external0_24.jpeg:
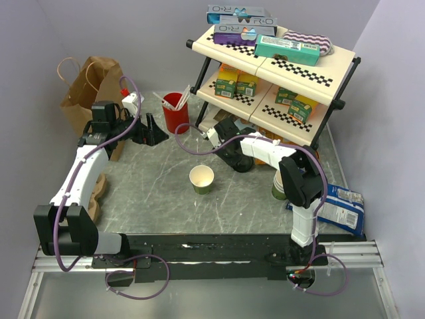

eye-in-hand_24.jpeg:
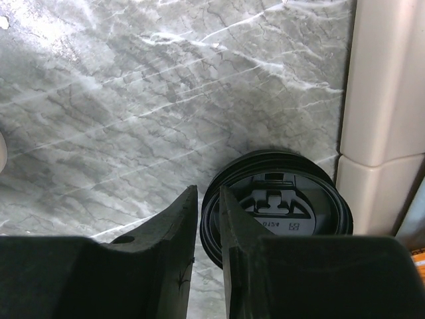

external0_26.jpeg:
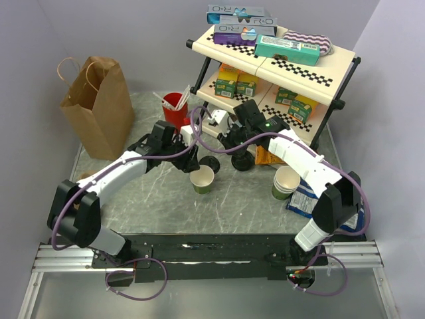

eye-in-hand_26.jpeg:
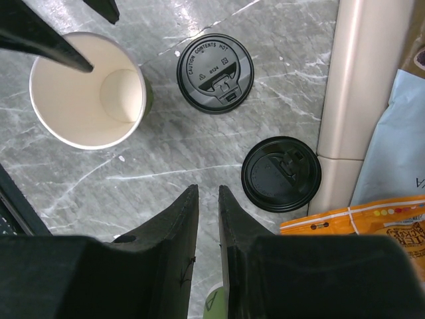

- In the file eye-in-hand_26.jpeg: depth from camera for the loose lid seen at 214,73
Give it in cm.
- It's 29.5 cm away.
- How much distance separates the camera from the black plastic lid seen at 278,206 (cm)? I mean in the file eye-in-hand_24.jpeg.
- It's roughly 16.6 cm from the lens.
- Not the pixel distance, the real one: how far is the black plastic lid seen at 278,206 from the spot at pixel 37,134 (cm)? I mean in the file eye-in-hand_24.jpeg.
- Roughly 15.3 cm in a straight line.
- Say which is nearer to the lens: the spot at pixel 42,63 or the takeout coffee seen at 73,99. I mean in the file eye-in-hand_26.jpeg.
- The spot at pixel 42,63 is closer.
